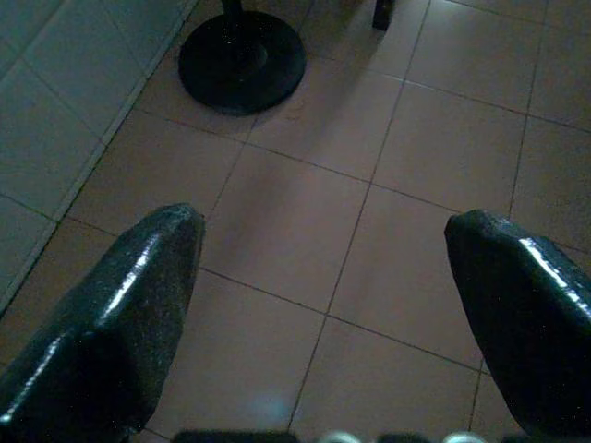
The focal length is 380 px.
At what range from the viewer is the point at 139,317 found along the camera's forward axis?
2.48 inches

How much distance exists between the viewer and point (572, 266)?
66 millimetres

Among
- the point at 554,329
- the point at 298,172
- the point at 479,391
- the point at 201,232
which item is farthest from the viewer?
the point at 298,172

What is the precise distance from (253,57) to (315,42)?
0.159 meters

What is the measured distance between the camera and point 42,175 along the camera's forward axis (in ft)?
2.231

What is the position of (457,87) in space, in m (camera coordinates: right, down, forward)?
(0.360, -0.292, 0.826)

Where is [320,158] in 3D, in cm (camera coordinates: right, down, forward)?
(5.1, -12.5, 77.9)

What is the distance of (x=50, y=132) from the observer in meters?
0.657

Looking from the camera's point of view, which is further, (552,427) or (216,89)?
(216,89)

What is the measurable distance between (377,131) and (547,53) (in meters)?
0.455

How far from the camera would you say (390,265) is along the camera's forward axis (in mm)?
705

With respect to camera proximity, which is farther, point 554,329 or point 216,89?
point 216,89

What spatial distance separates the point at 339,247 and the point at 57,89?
576mm

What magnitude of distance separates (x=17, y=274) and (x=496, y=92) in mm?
1052

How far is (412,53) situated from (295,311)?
0.641 m

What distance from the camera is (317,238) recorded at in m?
0.725

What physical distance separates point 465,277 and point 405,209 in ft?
2.220

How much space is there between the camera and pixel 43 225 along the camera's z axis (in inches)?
28.19

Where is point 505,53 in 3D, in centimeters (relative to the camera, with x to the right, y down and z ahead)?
(48.4, -38.2, 85.4)

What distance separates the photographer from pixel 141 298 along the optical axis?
6.4cm

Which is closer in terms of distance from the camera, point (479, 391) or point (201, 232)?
point (201, 232)

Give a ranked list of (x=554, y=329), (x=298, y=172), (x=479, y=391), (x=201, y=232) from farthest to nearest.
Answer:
(x=298, y=172), (x=479, y=391), (x=201, y=232), (x=554, y=329)

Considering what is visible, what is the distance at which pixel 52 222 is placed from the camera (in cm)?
73.0
